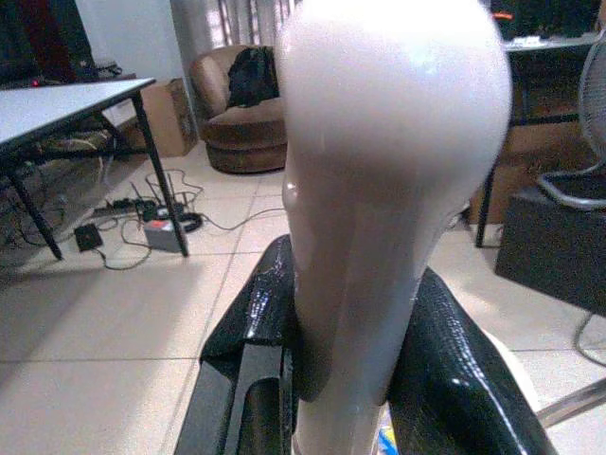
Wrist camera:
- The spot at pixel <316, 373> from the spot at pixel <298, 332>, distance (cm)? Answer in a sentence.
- Going straight from the spot at pixel <316, 373> to the spot at pixel <298, 332> covers 0.9cm.
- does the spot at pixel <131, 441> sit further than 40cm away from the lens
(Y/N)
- Y
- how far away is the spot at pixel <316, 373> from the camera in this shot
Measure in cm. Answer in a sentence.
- The spot at pixel <316, 373> is at a depth of 6.6cm.
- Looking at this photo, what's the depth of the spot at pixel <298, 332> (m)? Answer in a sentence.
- The spot at pixel <298, 332> appears at a camera distance of 0.063m.
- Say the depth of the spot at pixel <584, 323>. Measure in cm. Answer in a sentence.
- The depth of the spot at pixel <584, 323> is 100.5cm.
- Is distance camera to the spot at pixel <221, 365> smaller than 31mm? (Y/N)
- N
